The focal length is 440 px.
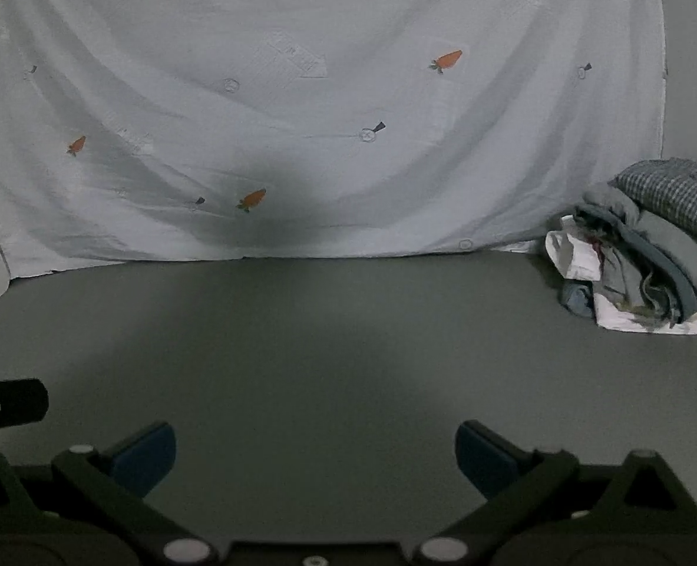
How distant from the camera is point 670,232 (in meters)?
0.548

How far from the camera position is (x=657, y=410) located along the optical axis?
43.7cm

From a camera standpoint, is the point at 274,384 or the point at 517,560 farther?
the point at 274,384

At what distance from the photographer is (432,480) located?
0.374m

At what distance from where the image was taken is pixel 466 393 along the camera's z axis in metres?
0.496

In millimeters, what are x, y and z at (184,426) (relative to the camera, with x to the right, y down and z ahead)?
(-182, 159, 443)

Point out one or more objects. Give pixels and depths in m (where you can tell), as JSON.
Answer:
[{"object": "grey table", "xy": [310, 356], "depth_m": 0.577}, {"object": "carrot-print sheet", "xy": [287, 85]}]

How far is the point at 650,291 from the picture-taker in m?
0.557

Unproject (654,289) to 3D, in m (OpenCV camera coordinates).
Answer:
(0.472, 0.001, 0.552)

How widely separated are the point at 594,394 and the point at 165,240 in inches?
31.19

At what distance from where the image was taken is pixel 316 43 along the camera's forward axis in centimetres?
65.9

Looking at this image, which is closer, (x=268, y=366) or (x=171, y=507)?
(x=171, y=507)

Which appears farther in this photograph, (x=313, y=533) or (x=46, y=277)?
(x=46, y=277)

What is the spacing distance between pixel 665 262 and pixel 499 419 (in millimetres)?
370

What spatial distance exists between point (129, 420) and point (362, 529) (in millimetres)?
296

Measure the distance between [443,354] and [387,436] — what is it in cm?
17.8

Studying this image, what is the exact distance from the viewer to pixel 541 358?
55.8 centimetres

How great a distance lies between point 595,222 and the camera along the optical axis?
2.195ft
